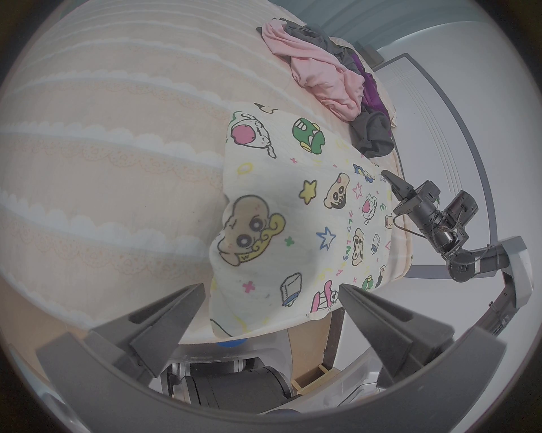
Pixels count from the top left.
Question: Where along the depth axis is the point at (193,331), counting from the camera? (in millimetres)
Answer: 94

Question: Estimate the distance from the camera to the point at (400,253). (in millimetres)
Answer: 461

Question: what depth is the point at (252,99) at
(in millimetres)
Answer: 152

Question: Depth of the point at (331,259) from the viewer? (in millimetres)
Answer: 140

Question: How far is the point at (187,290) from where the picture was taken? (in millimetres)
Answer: 76

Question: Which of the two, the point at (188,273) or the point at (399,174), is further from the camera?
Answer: point at (399,174)

